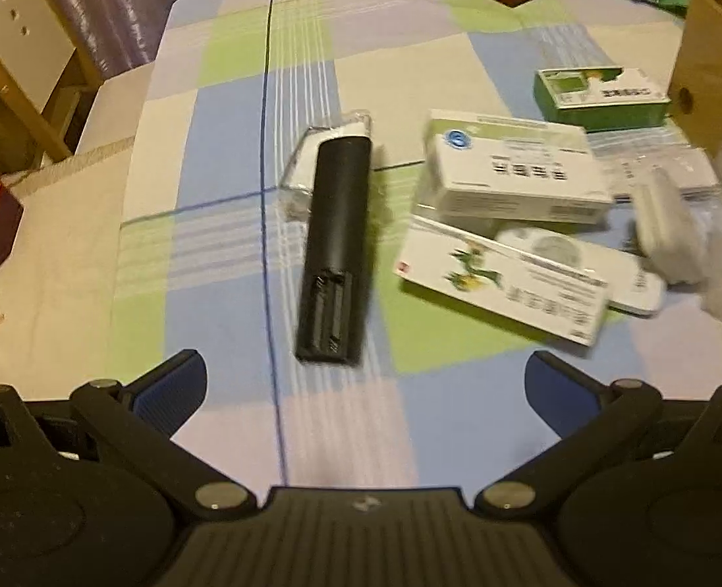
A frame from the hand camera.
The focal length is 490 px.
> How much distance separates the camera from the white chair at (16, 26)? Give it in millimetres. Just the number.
763
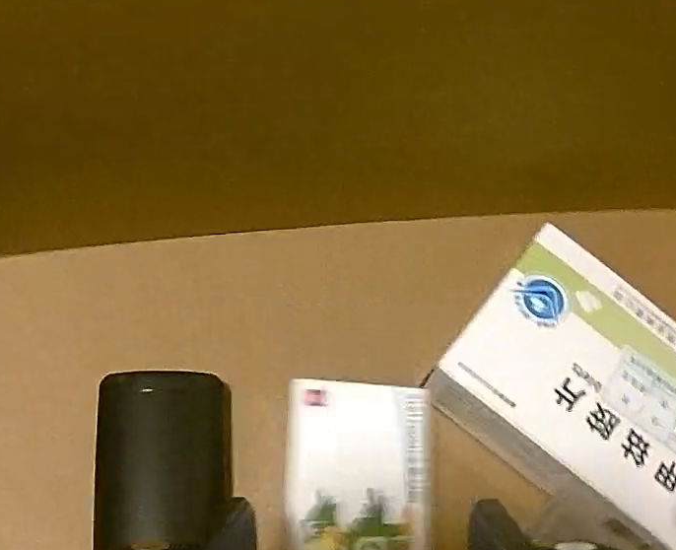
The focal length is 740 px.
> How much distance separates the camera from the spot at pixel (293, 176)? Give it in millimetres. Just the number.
230
